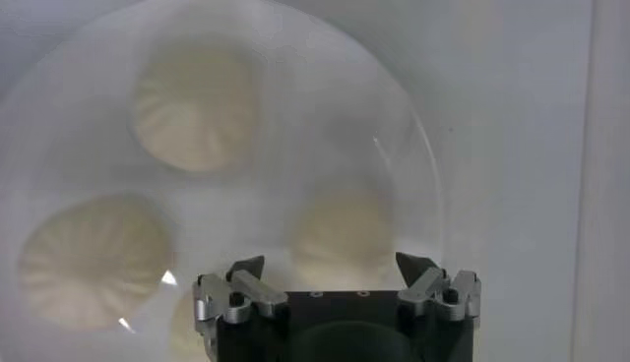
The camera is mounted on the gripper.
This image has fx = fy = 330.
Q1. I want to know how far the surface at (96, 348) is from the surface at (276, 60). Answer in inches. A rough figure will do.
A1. 9 in

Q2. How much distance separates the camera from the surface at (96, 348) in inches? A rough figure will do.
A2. 9 in

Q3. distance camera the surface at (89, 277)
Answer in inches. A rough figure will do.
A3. 8 in

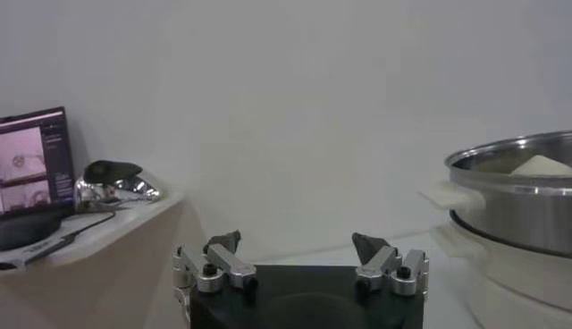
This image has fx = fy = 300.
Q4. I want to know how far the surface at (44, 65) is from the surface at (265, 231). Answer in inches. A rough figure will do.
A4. 28 in

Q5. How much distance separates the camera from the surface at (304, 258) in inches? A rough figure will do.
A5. 27 in

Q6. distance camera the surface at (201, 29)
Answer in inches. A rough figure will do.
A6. 27 in

